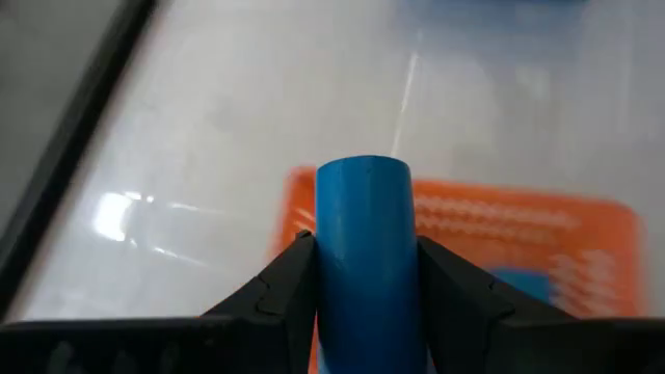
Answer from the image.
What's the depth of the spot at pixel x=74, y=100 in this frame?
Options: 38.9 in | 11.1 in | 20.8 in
11.1 in
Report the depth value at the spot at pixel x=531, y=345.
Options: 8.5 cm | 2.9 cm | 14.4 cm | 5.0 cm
5.0 cm
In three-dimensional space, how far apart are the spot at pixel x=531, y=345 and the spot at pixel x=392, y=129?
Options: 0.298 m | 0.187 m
0.187 m
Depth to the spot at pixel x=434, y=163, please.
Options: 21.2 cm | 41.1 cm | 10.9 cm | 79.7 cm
21.2 cm
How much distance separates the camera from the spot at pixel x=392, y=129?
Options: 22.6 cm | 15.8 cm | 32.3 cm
22.6 cm
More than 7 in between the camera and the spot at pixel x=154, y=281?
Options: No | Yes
Yes
